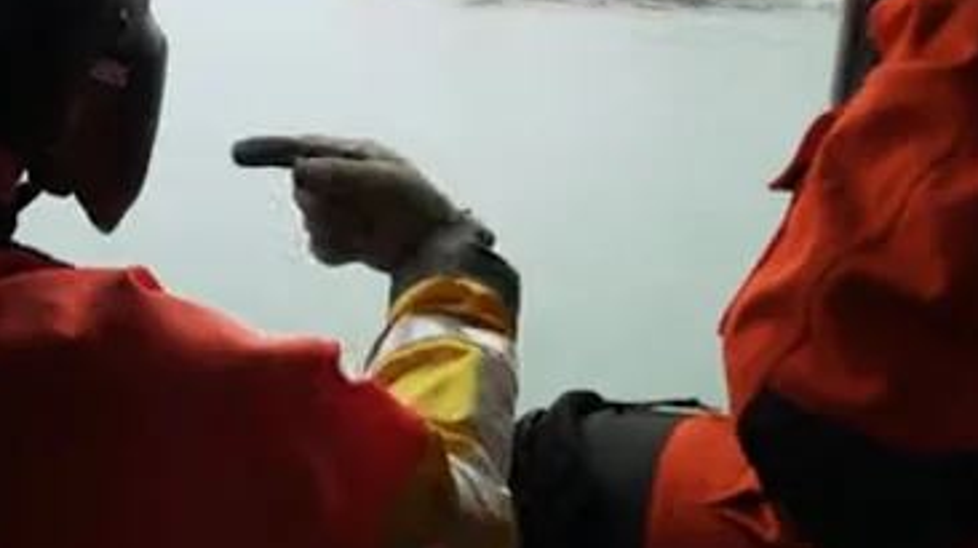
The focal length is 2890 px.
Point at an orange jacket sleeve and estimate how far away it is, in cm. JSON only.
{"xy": [936, 276], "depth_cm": 147.1}
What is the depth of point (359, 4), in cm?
274.9
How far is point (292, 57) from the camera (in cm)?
273.5
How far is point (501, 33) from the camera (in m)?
2.753
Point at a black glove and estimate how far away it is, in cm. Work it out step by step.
Location: (362, 201)
Edge pixels: (233, 145), (490, 244)
Apparent span = √((490 - 233)² + (244 - 145)²) = 275 px
Physical span ≈ 17.7 cm
Distance from the camera = focal length · physical span / apparent span = 2890 · 17.7 / 275 = 186.0 cm
